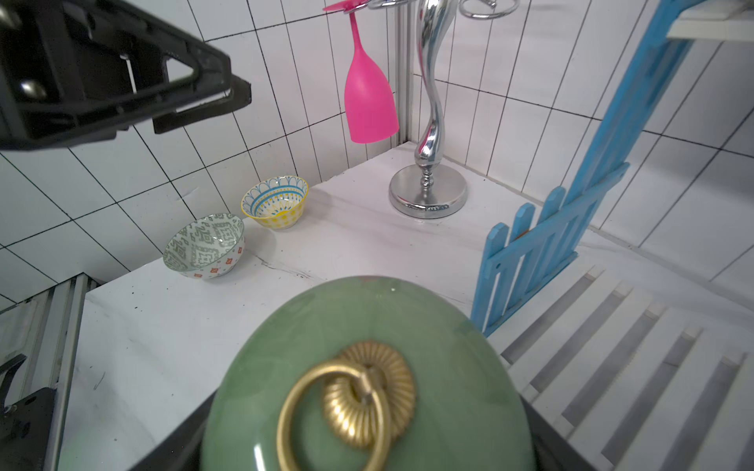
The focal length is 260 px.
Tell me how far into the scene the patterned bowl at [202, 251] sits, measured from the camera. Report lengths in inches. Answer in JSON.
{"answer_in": 17.9}
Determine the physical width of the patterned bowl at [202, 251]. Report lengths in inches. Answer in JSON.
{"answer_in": 4.9}
